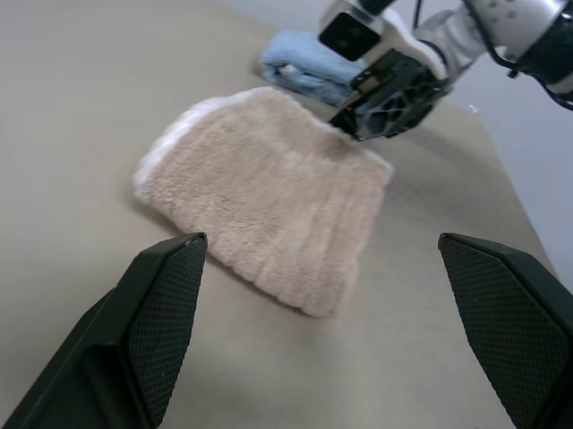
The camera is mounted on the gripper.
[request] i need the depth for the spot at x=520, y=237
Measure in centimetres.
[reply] 30.0 centimetres
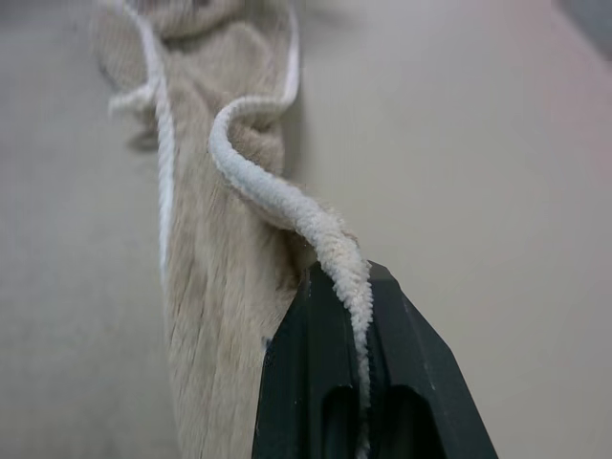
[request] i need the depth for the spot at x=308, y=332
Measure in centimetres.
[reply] 6.4 centimetres
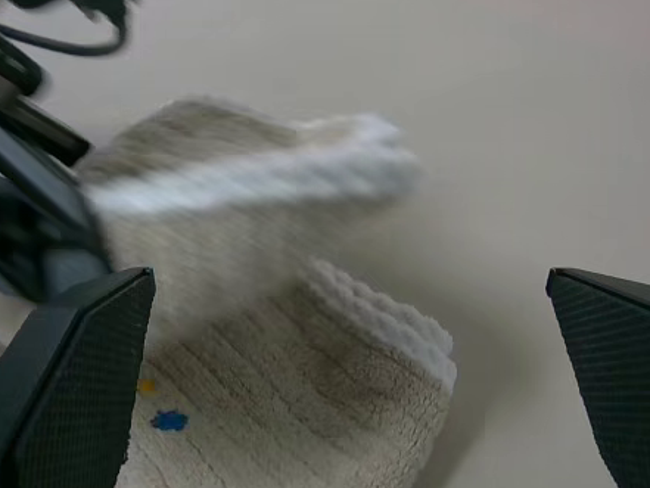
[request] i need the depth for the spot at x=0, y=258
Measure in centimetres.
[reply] 12.7 centimetres
